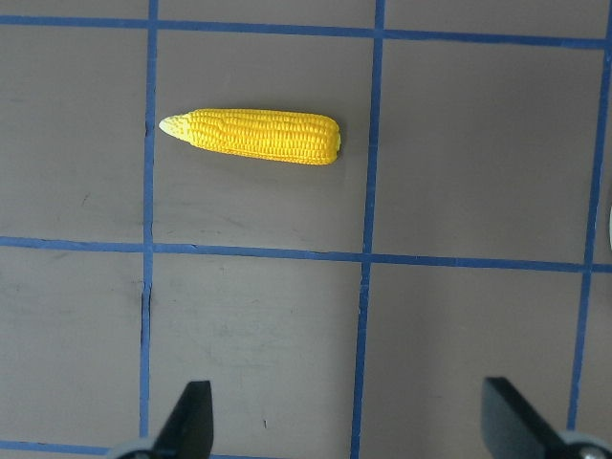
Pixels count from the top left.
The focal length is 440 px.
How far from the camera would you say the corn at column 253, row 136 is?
Its depth is about 43.1 cm.

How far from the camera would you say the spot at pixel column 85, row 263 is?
Its depth is about 48.9 cm.

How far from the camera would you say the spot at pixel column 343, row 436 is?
Its depth is about 49.9 cm.

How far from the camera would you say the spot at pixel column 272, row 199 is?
Its depth is about 48.1 cm.

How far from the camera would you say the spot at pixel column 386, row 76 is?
Its depth is about 46.9 cm.

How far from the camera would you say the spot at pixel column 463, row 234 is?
Its depth is about 48.0 cm.

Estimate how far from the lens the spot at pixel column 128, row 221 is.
The spot at pixel column 128, row 221 sits about 48.5 cm away.

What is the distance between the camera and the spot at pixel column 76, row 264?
The spot at pixel column 76, row 264 sits about 49.0 cm away.

